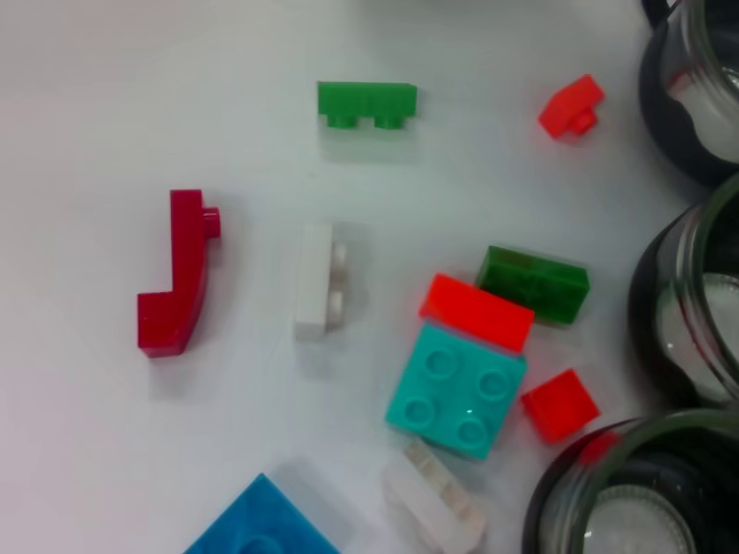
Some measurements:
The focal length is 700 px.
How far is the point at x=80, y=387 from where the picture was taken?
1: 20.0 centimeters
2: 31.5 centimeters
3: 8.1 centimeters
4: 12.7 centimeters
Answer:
1
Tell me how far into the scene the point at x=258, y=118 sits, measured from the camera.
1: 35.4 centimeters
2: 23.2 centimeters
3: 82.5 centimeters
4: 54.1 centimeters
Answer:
2
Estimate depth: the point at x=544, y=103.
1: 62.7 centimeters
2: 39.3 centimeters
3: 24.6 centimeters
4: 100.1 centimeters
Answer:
3
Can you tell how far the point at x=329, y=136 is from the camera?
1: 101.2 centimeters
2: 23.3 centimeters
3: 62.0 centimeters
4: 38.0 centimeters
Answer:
2
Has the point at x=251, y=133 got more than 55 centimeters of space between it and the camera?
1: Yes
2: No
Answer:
2
